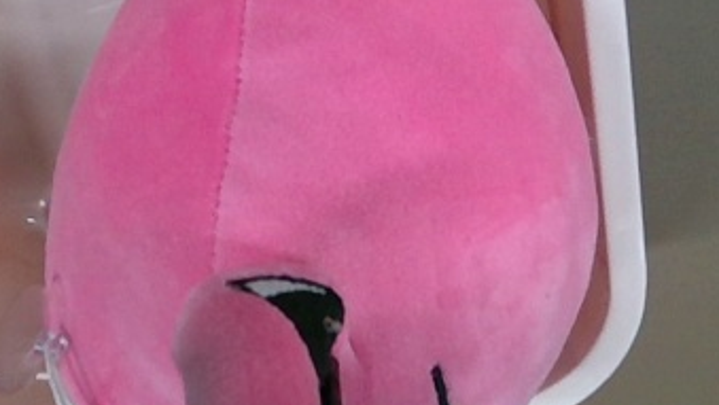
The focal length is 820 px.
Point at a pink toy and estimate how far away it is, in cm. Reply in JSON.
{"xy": [327, 107], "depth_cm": 17.9}
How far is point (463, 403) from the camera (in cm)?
17.2
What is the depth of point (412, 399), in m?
0.16
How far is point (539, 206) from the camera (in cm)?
19.1
